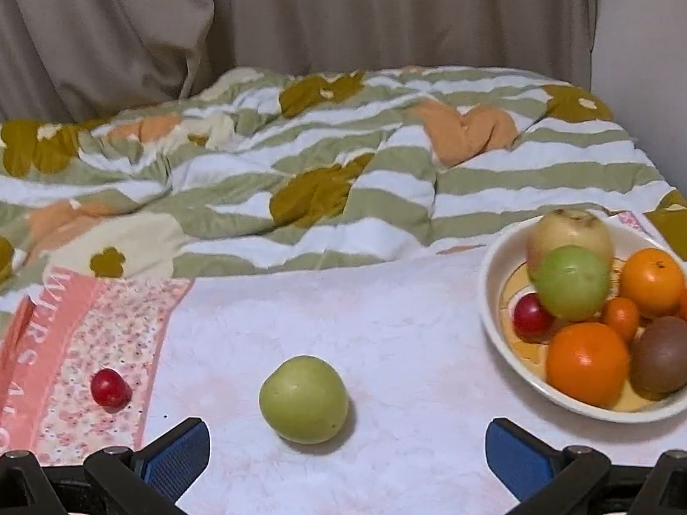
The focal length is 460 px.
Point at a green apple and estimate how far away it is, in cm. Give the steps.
Pixel: (305, 398)
Endpoints: (259, 400), (350, 400)
Apparent size = 350 − 259 = 91 px
Physical size ≈ 5.6 cm
Depth = focal length × physical size / apparent size = 460 × 5.6 / 91 = 28.3 cm
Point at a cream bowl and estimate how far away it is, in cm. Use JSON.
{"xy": [495, 322], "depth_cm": 30.5}
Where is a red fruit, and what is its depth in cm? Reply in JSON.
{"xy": [109, 387], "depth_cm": 31.6}
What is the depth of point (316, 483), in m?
0.273
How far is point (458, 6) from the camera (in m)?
1.093
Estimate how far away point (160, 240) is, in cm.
72.7
